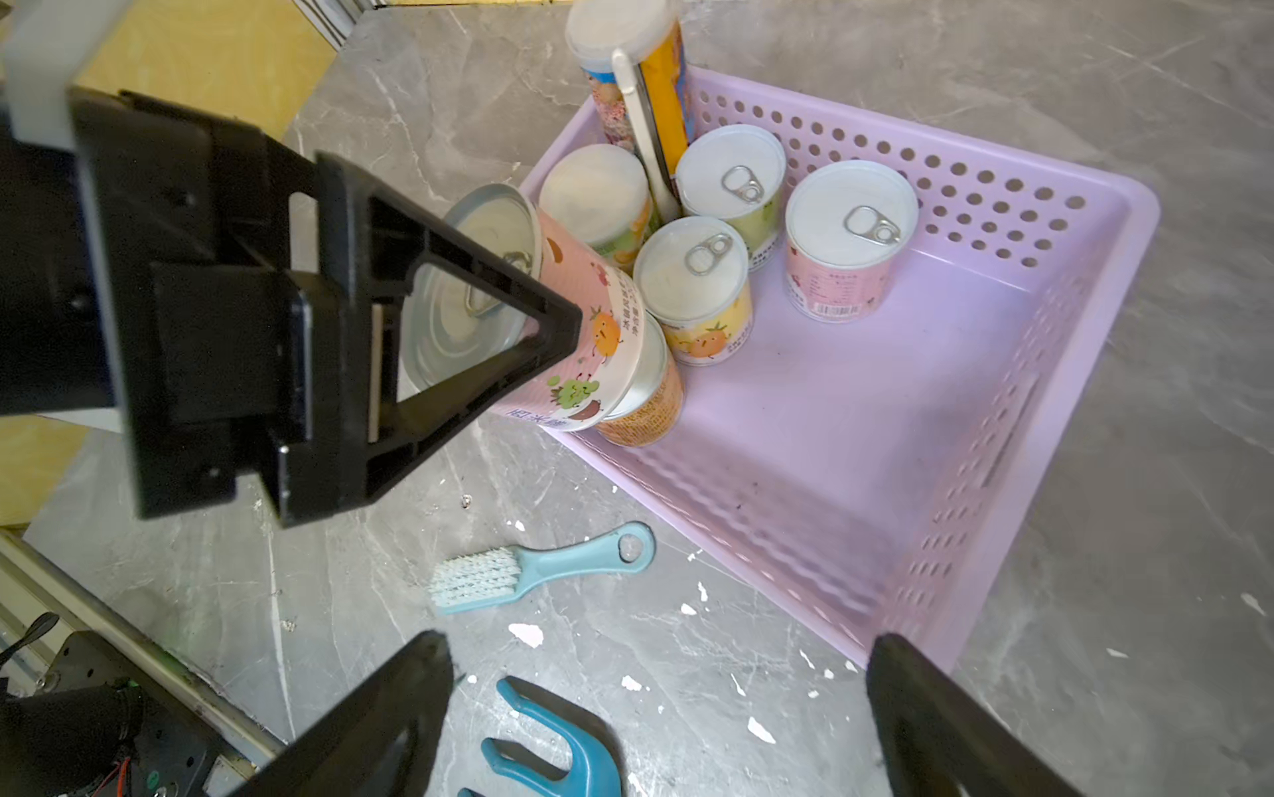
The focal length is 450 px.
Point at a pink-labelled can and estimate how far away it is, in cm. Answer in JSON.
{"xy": [851, 206], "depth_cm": 27.9}
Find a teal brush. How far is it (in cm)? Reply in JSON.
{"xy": [480, 579], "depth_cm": 30.7}
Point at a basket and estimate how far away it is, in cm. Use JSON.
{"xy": [851, 460], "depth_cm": 28.7}
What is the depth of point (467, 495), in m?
0.35
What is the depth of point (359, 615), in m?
0.34
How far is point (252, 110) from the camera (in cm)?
58.4
